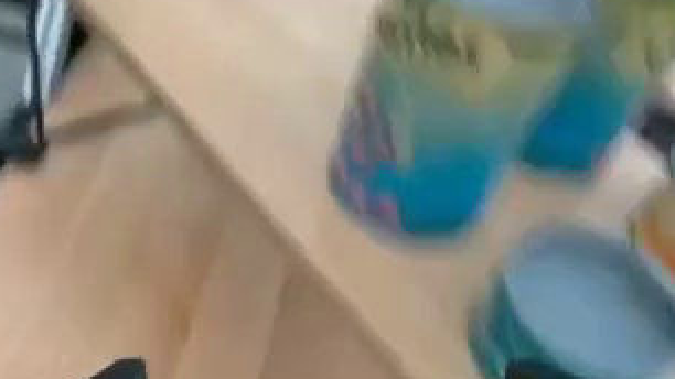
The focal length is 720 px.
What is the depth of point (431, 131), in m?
0.244
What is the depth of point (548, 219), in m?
0.303
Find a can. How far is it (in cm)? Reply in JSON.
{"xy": [486, 12], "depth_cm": 21.1}
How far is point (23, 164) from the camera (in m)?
0.477
